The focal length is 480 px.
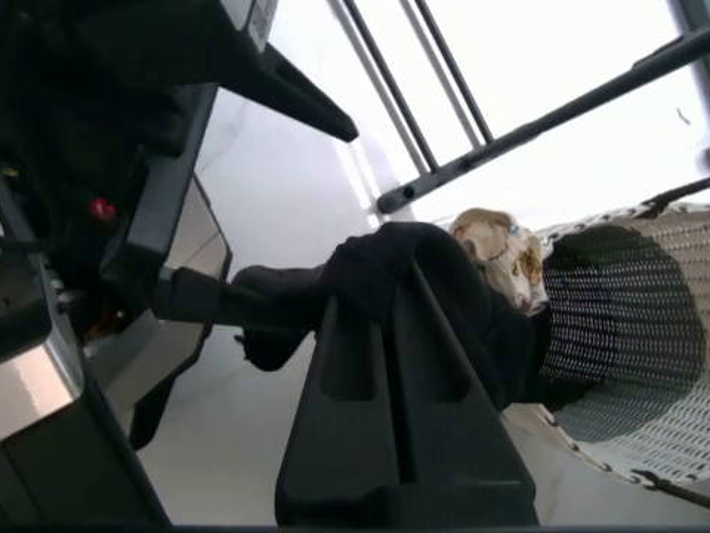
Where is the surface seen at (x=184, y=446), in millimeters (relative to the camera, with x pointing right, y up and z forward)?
(-309, -326, 851)

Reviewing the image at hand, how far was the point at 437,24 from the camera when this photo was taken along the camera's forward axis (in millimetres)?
992

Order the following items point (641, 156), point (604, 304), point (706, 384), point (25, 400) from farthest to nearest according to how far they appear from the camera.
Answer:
point (641, 156)
point (604, 304)
point (706, 384)
point (25, 400)

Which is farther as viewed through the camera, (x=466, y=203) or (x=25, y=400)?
(x=466, y=203)

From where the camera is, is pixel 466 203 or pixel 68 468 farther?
pixel 466 203

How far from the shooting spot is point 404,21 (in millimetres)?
974

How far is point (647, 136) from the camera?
112.1cm

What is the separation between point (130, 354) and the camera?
2.005 feet

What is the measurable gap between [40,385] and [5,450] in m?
0.054

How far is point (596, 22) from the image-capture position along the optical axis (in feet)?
3.581

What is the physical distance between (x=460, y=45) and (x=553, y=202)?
0.388m

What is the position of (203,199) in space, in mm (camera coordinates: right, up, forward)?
(-202, 90, 629)

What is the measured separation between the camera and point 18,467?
0.340m

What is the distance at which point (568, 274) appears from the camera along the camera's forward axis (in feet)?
3.090

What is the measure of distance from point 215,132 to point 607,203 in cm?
85.8

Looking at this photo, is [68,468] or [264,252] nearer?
[68,468]

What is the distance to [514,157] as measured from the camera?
103.3 cm

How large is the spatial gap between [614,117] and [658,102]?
12.8 centimetres

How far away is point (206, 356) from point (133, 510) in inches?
19.73

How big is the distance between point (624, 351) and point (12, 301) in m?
0.939

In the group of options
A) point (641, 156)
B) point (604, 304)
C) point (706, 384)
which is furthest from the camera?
point (641, 156)

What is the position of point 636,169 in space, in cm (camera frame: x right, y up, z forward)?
(64.3, 22.1, 111.3)

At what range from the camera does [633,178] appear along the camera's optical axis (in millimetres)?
1111
